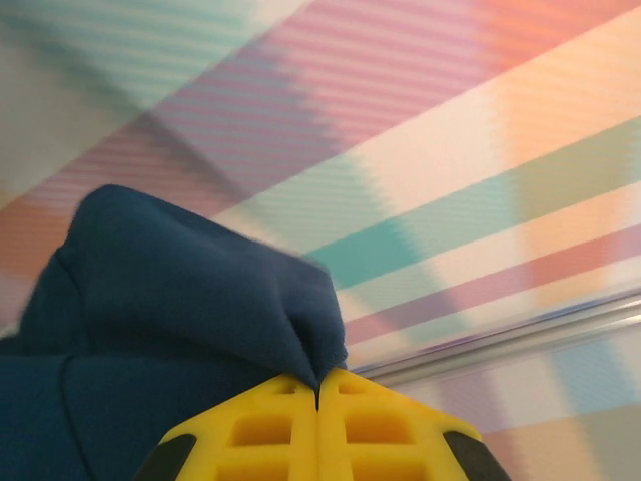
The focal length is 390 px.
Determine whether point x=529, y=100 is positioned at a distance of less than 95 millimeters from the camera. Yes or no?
no
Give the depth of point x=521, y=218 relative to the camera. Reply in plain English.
Point x=521, y=218 sits about 340 millimeters away.
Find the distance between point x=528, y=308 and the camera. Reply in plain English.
547 millimeters, roughly.
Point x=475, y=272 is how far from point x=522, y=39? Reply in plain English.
Roughly 269 millimeters in a straight line.
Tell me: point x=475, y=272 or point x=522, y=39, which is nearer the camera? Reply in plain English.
point x=522, y=39
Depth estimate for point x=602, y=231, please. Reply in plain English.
380 millimeters from the camera.
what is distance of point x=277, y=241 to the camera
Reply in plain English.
It's 313 millimeters away.
